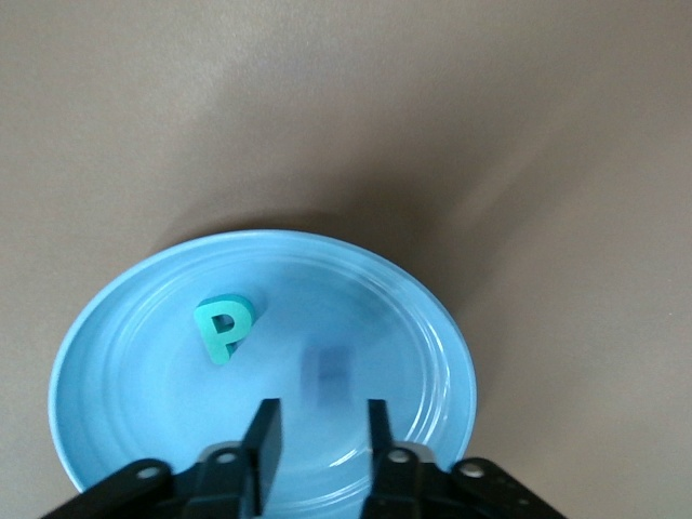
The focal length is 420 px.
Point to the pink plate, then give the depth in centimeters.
There isn't a pink plate in this view.
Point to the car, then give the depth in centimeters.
The camera can't see the car from here.
